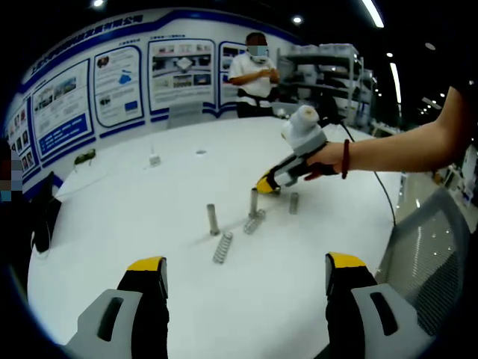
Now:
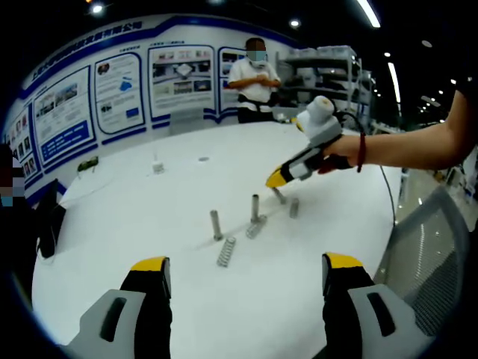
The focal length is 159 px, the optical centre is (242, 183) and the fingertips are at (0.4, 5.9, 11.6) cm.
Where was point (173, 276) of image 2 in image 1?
[170, 275]
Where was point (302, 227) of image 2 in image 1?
[301, 225]
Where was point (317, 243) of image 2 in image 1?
[315, 242]
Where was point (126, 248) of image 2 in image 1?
[122, 244]
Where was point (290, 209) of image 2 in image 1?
[289, 204]
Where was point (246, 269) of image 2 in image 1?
[244, 266]
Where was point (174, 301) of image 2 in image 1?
[170, 300]
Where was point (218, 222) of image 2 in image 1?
[215, 216]
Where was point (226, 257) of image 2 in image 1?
[222, 253]
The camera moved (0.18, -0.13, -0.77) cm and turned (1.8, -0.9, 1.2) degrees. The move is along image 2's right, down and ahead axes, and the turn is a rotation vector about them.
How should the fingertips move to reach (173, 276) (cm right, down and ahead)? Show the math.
Same point in image 1: (170, 275)
Lens distortion: too large to triangulate
Depth by eye ≈ 18.9 cm
Right of the camera ≈ -10.3 cm
Down from the camera ≈ 13.8 cm
Offset = (right, down, depth) - fingertips = (-10.3, 13.8, 18.9) - (0.4, 5.9, 11.6) = (-10.7, 7.9, 7.3) cm
Would the fingertips close on that exact spot? no
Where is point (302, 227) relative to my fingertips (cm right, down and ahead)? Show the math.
Same point in image 1: (301, 225)
Lens distortion: small
Corrected for the turn = (301, 225) rotated by (-1.8, 0.9, -1.2) degrees = (305, 229)
Parallax in x = 305 - 302 = 3 px, too small to triangulate
Depth by eye ≈ 27.5 cm
Right of the camera ≈ 11.1 cm
Down from the camera ≈ 8.3 cm
Offset = (right, down, depth) - fingertips = (11.1, 8.3, 27.5) - (0.4, 5.9, 11.6) = (10.7, 2.4, 15.9) cm
Would the fingertips close on that exact spot? no
